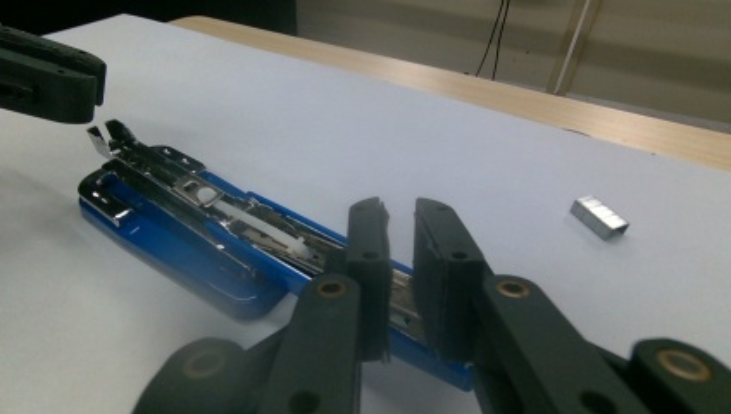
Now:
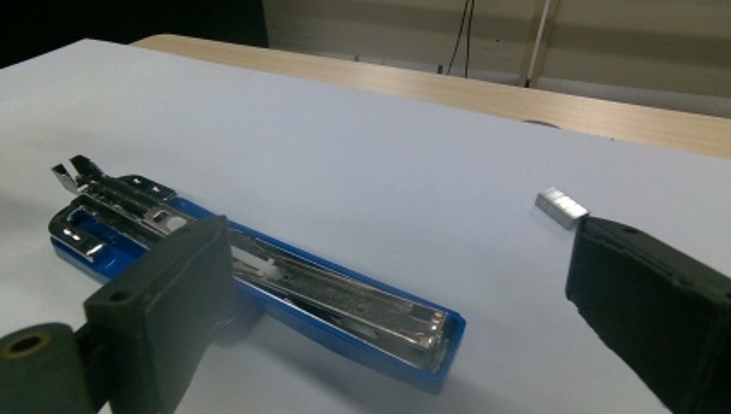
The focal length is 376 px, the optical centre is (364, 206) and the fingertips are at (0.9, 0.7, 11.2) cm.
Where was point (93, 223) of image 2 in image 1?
[122, 188]
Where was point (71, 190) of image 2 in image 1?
[103, 154]
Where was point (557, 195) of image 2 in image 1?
[594, 204]
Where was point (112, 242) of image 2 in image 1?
[139, 208]
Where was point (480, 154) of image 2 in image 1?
[514, 156]
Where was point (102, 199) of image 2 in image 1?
[133, 165]
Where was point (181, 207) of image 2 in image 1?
[209, 180]
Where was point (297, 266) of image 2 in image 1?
[326, 246]
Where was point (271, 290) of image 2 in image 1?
[300, 268]
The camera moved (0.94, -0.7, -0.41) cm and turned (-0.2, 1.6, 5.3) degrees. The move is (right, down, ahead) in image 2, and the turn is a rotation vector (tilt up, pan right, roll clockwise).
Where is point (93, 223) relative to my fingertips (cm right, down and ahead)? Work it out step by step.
Same point in image 1: (122, 188)
Lens distortion: small
Without the rotation = (122, 188) rotated by (0.2, -1.6, -5.3) degrees = (106, 210)
Parallax in x = 106 − 93 = 13 px
Pixels from centre = 106 − 364 = -258 px
Depth = (focal length × move right − pixels from centre × move ahead) / parallax = (376 × 0.94 − (-258) × (-0.41)) / 13 = (353.44 − 105.78) / 13 = 247.66 / 13 = 19.1 cm
Right of the camera = (x − centre x) × depth / focal length = (93 − 364) × 19.1 / 376 = -13.8 cm
Down from the camera = (y − centre y) × depth / focal length = (223 − 206) × 19.1 / 376 = 0.9 cm
Offset = (right, down, depth) − fingertips = (-13.8, 0.9, 19.1) − (0.9, 0.7, 11.2) = (-14.7, 0.2, 7.9) cm
Between the fingers? no
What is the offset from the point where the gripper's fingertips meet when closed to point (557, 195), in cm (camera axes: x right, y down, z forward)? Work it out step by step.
Same point in image 1: (594, 204)
Lens distortion: small
Without the rotation = (594, 204) rotated by (0.2, -1.6, -5.3) degrees = (579, 182)
Parallax in x = 579 − 557 = 22 px
Pixels from centre = 579 − 364 = 215 px
Depth = (focal length × move right − pixels from centre × move ahead) / parallax = (376 × 0.94 − 215 × (-0.41)) / 22 = (353.44 − (-88.15)) / 22 = 441.59 / 22 = 20.1 cm
Right of the camera = (x − centre x) × depth / focal length = (557 − 364) × 20.1 / 376 = 10.3 cm
Down from the camera = (y − centre y) × depth / focal length = (195 − 206) × 20.1 / 376 = -0.6 cm
Offset = (right, down, depth) − fingertips = (10.3, -0.6, 20.1) − (0.9, 0.7, 11.2) = (9.4, -1.3, 8.9) cm
Between the fingers? no
